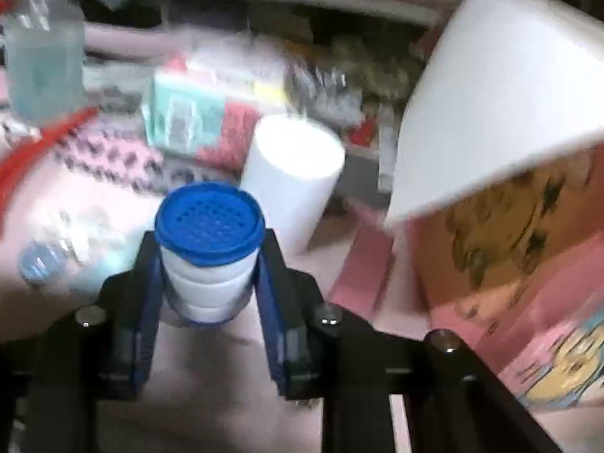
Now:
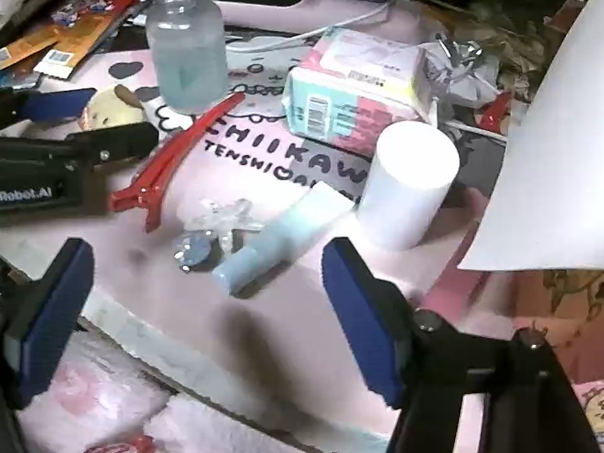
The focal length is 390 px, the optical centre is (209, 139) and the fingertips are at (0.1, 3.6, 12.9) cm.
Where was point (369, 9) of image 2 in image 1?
[231, 34]
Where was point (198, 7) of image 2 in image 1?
[62, 13]
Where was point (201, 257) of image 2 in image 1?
[52, 270]
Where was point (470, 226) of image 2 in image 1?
[356, 232]
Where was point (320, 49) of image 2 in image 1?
[184, 55]
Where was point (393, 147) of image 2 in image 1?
[272, 136]
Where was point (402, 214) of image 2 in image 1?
[288, 211]
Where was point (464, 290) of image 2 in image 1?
[369, 289]
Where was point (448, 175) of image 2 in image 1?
[335, 165]
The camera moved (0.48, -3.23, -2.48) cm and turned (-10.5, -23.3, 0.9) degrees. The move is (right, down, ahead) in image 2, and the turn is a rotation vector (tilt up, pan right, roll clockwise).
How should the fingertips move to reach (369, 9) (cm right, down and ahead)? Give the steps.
Same point in image 1: (231, 34)
Lens distortion: too large to triangulate
Estimated depth ≈ 28.4 cm
Right of the camera ≈ 12.9 cm
Down from the camera ≈ -10.5 cm
Offset = (right, down, depth) - fingertips = (12.9, -10.5, 28.4) - (0.1, 3.6, 12.9) = (12.8, -14.1, 15.5) cm
Would the fingertips close on that exact spot? no
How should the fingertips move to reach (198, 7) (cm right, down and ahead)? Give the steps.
Same point in image 1: (62, 13)
Lens distortion: too large to triangulate
Estimated depth ≈ 22.1 cm
Right of the camera ≈ -0.7 cm
Down from the camera ≈ -7.8 cm
Offset = (right, down, depth) - fingertips = (-0.7, -7.8, 22.1) - (0.1, 3.6, 12.9) = (-0.8, -11.4, 9.2) cm
Would the fingertips close on that exact spot? no
